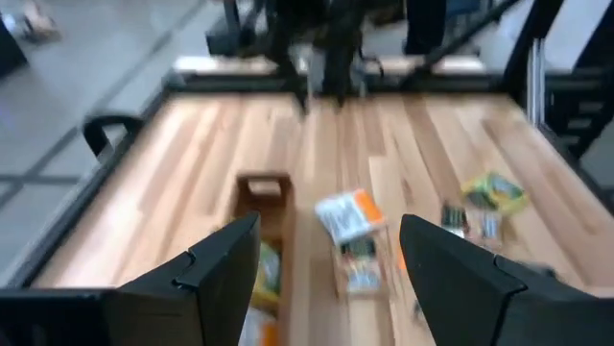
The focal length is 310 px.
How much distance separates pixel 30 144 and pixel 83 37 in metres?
1.981

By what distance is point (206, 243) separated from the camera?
0.078 m

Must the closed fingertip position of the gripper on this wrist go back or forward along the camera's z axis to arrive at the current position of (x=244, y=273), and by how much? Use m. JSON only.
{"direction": "back", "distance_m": 0.025}

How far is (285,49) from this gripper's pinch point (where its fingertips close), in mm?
240

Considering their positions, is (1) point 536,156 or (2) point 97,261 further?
(1) point 536,156

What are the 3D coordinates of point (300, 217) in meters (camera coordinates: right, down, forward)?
(-0.011, 0.057, 0.424)

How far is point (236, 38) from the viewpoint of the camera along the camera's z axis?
0.977 ft

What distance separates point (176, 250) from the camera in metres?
0.389

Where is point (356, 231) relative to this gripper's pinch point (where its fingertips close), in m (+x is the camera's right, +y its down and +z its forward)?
(0.051, 0.052, 0.290)

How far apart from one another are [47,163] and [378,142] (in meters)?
2.079

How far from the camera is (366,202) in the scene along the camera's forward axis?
0.434m

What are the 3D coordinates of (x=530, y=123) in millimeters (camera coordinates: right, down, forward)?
(414, -97, 576)

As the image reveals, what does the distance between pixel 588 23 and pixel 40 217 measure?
3.489 metres

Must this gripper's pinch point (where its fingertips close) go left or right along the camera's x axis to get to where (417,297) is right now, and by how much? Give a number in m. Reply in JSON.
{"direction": "right", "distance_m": 0.023}

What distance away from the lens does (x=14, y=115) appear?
218.9 cm

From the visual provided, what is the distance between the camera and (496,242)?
38.5cm

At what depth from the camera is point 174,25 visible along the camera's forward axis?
137.69 inches

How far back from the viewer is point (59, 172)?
1.740m

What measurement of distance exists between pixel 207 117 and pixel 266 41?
1.156 feet

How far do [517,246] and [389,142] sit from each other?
246 millimetres

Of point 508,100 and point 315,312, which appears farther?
point 508,100

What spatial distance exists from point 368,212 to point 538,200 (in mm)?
246

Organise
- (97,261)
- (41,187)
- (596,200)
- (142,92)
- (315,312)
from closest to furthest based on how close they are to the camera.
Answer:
(315,312), (97,261), (596,200), (41,187), (142,92)

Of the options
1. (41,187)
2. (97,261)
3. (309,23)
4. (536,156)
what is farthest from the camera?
(41,187)

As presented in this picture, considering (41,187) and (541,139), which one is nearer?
(541,139)

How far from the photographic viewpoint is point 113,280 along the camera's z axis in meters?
0.360

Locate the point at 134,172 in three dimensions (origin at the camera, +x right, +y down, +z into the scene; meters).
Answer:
(-0.280, -0.005, 0.496)
